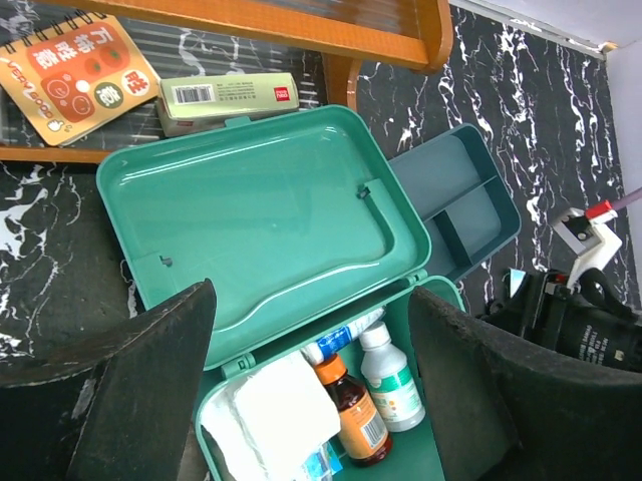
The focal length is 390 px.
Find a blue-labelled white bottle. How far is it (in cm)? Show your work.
Location: (317, 351)
Edges: (306, 358), (373, 322)
Size in pixels = sqrt((373 - 306)^2 + (358 - 322)^2) = 76 px
True size ≈ 7.3 cm
Depth = focal length * true size / size in pixels = 390 * 7.3 / 76 = 37.5 cm
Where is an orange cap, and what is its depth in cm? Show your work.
Location: (333, 370)
Edges: (319, 377), (343, 362)
Size in pixels = sqrt((343 - 319)^2 + (377 - 362)^2) = 28 px
True size ≈ 2.5 cm
Depth = focal length * true size / size in pixels = 390 * 2.5 / 28 = 34.8 cm
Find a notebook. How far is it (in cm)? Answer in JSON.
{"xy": [76, 74], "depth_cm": 31.5}
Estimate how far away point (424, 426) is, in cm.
36.9
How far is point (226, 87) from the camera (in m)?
0.323
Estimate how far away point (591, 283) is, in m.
0.323
